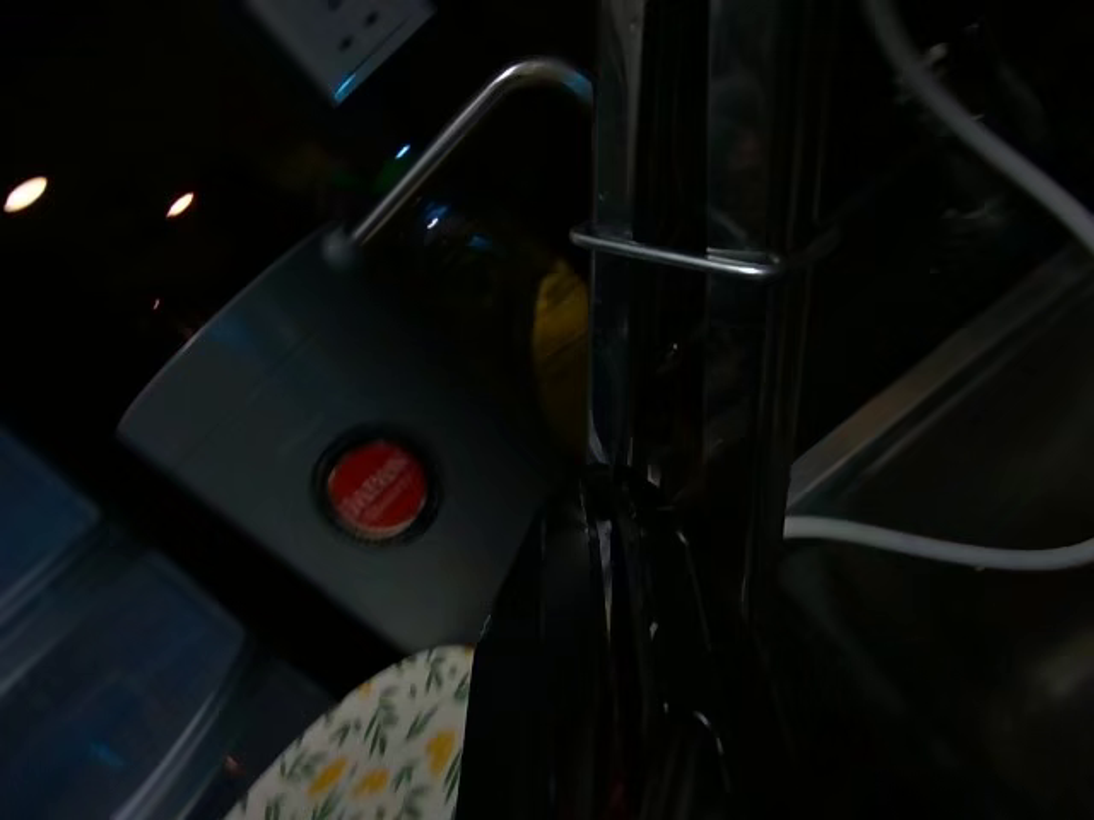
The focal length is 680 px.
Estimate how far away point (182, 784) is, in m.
0.329
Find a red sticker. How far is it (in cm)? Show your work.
Position in the image: (370, 486)
Edges: (334, 520), (422, 461)
Apparent size = sqrt((422 - 334)**2 + (520 - 461)**2) = 106 px
Actual size ~ 4.2 cm
Depth = focal length * actual size / apparent size = 680 * 4.2 / 106 = 26.9 cm
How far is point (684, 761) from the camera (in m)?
0.060
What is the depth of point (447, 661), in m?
0.277
